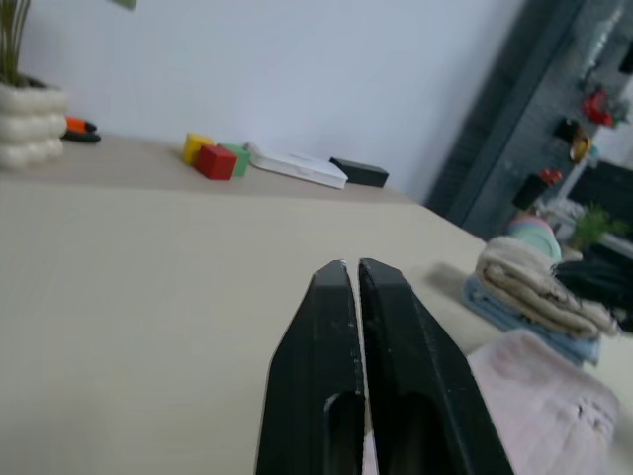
### the depth at pixel (508, 314)? Use a full sentence.
The depth of pixel (508, 314) is 47.5 cm.

### In this image, is pixel (559, 278) over 24 cm away from the camera? Write 1 for yes and 0 for no.
1

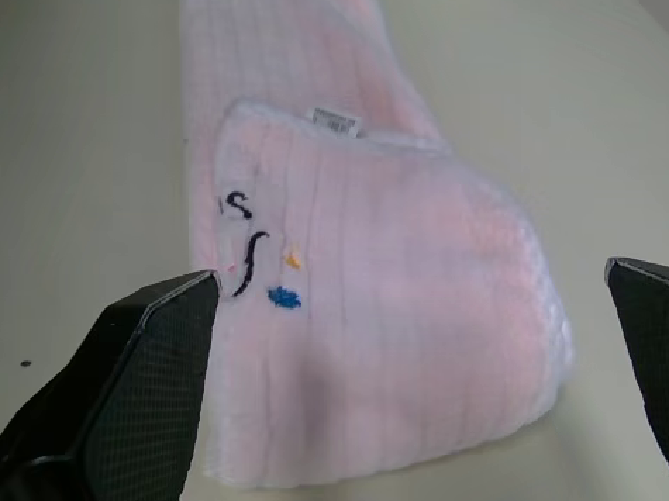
### the depth at the pink towel at (340, 282)? Use a full sentence.
The depth of the pink towel at (340, 282) is 20.0 cm.

### In this image, is pixel (223, 396) over 30 cm away from the camera? Write 1 for yes and 0 for no.
0

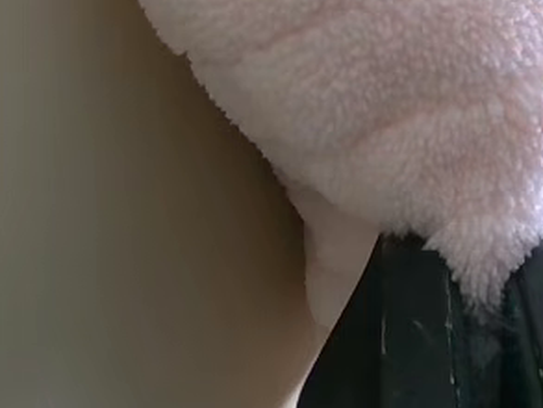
### the depth at pixel (454, 277)? Use a full sentence.
The depth of pixel (454, 277) is 6.8 cm.

### In this image, is pixel (89, 117) over 10 cm away from the camera? Write 1 for yes and 0 for no.
0

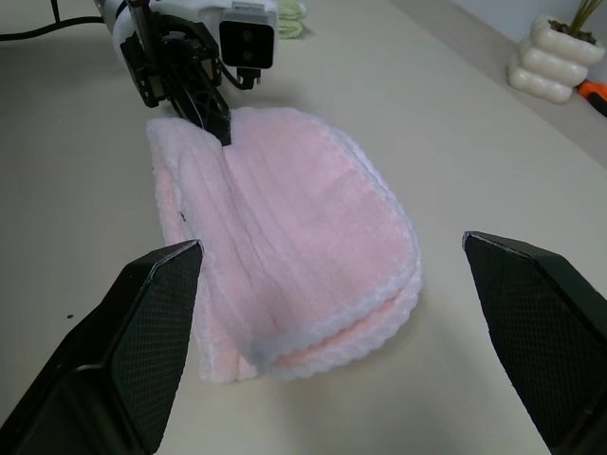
### the depth at the towel at (293, 227)? Use a full sentence.
The depth of the towel at (293, 227) is 20.5 cm.

### In this image, is pixel (379, 187) over 10 cm away from the camera? Write 1 for yes and 0 for no.
1

